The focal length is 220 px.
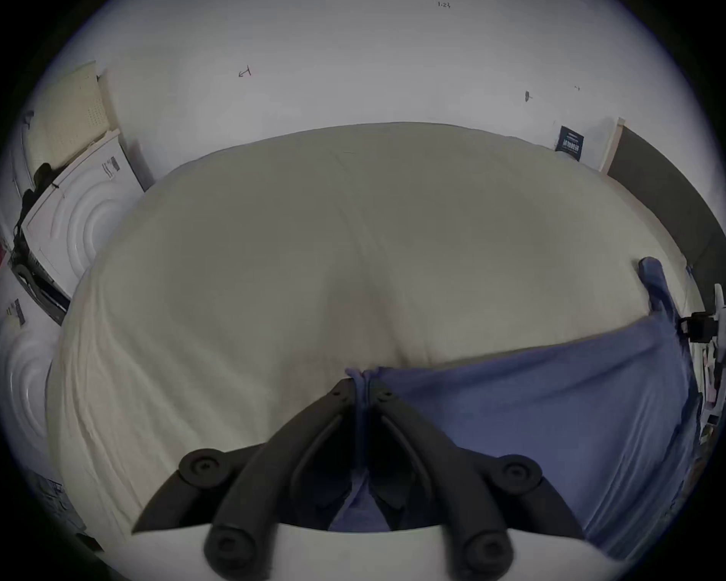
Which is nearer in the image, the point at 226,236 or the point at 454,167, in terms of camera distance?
the point at 226,236

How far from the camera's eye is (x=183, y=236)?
9.56 inches

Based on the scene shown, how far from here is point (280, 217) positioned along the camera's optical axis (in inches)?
9.22

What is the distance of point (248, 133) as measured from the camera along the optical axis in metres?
0.57

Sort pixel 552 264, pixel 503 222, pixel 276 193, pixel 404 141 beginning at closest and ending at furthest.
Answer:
pixel 552 264
pixel 503 222
pixel 276 193
pixel 404 141

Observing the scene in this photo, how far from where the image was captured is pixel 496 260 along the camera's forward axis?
176 millimetres

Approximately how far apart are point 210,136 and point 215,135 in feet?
0.08

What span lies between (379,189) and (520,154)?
1.558 feet

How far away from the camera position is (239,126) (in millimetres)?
537

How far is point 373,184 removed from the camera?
10.44 inches

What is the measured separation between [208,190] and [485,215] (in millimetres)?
482

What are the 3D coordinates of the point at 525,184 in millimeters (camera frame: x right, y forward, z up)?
(281, 277, 185)

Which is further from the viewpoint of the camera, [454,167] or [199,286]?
[454,167]

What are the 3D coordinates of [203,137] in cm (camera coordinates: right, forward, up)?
(-60.6, 53.7, 58.3)

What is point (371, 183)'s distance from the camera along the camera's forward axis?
268 millimetres

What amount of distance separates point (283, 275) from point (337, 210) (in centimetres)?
10.3

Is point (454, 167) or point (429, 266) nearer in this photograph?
point (429, 266)

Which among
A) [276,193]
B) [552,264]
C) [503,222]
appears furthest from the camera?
[276,193]

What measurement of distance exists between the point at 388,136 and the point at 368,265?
42.6 centimetres

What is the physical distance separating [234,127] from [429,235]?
81.8 cm

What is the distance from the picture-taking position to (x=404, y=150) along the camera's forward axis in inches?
13.83

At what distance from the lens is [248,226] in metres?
0.23

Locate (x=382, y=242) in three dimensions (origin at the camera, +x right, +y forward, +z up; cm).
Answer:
(1.8, 19.6, 4.4)
